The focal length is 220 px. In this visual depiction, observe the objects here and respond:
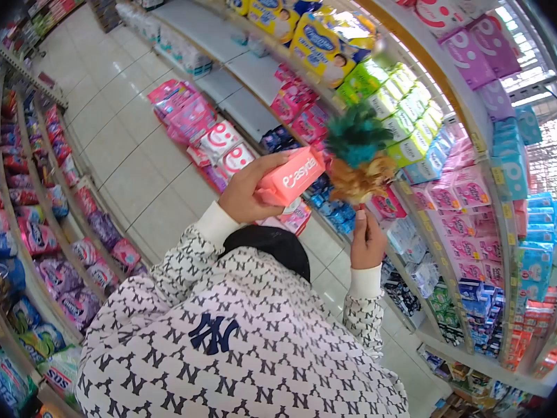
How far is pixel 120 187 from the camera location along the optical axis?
1105 mm

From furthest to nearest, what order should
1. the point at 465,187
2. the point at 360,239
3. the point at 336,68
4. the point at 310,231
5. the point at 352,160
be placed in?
the point at 310,231, the point at 336,68, the point at 465,187, the point at 360,239, the point at 352,160

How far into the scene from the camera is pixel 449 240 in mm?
674

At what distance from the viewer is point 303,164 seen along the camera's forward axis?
334 millimetres

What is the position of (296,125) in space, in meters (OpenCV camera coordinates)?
(0.079, -0.353, 0.858)

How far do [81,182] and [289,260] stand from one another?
1284 millimetres

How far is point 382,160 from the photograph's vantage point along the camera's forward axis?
311 mm

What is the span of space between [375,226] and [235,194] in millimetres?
243

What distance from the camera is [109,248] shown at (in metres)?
0.828

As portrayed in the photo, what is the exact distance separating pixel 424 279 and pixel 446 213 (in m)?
0.504

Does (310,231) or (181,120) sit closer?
(181,120)

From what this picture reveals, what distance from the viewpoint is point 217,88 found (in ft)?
3.934

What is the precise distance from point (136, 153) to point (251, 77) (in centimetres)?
85.5

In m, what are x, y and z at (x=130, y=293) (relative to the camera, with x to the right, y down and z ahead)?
(-0.216, 0.123, 0.239)

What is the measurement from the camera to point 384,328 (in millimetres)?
1488

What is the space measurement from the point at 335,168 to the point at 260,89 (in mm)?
806

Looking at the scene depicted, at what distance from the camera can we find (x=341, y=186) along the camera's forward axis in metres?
0.333

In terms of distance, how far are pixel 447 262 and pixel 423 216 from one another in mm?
282

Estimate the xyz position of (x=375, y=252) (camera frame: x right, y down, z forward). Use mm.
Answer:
(169, 75, 340)

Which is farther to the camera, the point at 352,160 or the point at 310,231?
the point at 310,231

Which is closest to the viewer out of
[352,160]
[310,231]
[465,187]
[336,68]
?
[352,160]

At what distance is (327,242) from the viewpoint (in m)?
1.377
